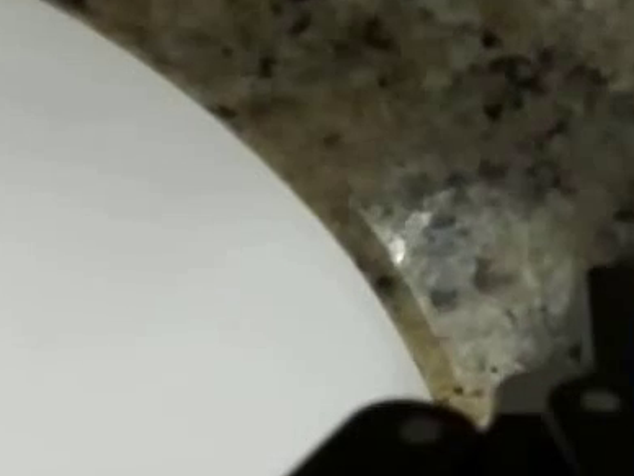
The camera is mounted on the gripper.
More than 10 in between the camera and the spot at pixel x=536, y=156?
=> no
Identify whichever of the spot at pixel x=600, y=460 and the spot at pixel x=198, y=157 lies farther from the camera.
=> spot at pixel x=198, y=157
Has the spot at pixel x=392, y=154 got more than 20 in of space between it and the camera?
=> no
